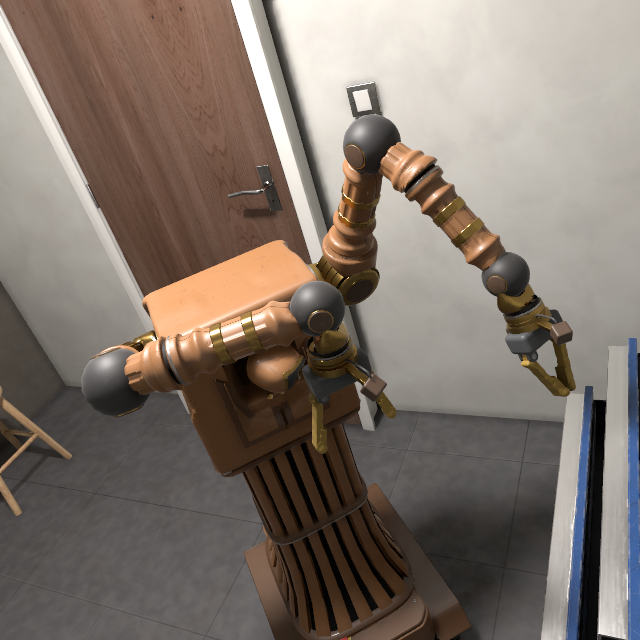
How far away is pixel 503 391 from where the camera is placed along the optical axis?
212.7 cm

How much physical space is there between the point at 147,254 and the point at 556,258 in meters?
1.408

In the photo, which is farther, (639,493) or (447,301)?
(447,301)

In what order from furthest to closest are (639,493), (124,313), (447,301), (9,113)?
(124,313) > (9,113) > (447,301) > (639,493)

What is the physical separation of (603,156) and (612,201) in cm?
12.9

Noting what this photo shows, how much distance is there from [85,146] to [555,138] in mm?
1481

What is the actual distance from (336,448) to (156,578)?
1063 millimetres

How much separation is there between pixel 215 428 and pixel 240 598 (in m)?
0.957

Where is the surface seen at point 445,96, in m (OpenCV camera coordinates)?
(0.333, -0.594, 1.610)

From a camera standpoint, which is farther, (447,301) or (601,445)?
(447,301)

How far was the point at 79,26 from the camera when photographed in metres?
1.778

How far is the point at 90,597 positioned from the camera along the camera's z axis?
79.47 inches

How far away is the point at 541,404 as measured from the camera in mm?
2098

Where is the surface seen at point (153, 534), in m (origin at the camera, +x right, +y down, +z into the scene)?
(-0.598, 0.770, 2.177)

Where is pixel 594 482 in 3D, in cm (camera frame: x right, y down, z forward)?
(54.6, 32.3, 120.6)

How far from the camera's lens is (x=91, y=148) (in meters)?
2.037

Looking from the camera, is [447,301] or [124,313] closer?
[447,301]

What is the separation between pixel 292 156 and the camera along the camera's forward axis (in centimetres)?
174.9

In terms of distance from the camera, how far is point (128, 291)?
237.7 cm

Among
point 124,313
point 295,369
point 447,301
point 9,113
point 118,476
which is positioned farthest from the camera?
point 124,313

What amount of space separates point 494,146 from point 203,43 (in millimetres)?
843

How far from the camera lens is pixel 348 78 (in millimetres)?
1679

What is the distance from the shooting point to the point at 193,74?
1.731 m
